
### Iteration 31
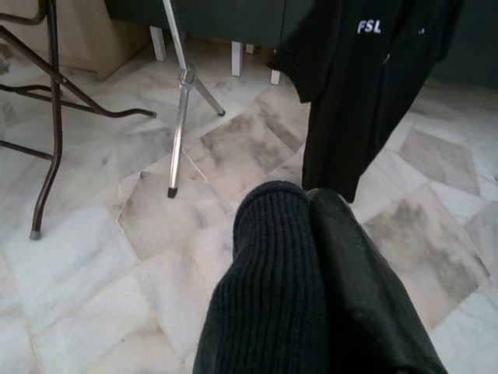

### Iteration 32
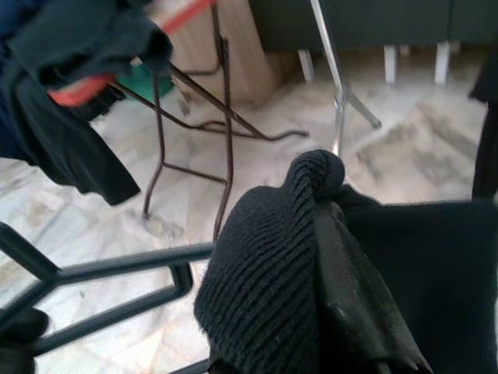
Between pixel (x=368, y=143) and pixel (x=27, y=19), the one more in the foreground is pixel (x=27, y=19).
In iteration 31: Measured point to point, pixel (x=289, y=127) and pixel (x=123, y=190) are 66.1 cm apart.
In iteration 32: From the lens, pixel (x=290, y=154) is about 124.3 cm away.
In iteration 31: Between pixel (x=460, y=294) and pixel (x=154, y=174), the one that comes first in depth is pixel (x=460, y=294).
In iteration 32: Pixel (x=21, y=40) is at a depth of 51.2 cm.
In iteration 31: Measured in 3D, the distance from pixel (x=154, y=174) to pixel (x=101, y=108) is 25.9 cm.
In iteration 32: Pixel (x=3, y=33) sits 54.0 cm from the camera.
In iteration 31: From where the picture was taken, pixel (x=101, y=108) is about 97.6 cm away.
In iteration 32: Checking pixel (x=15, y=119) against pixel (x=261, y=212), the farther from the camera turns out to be pixel (x=15, y=119).
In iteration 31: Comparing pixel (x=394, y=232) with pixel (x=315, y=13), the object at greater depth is pixel (x=394, y=232).
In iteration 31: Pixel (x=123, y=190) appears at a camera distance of 99.7 cm.
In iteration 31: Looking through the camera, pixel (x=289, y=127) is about 124.5 cm away.
